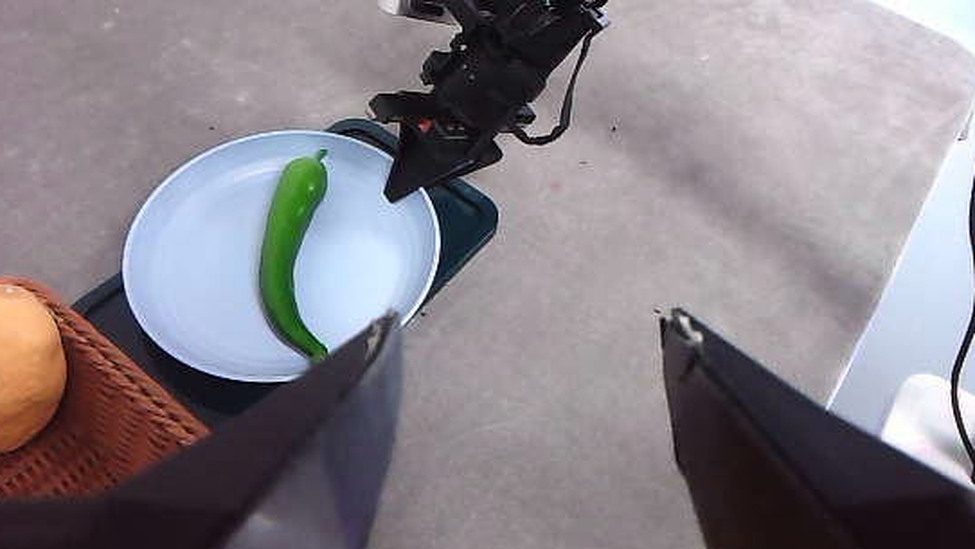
How big is the gap between the gripper tips and the wicker basket at (119, 423)? Answer in mm. Format: JSON
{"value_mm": 393}
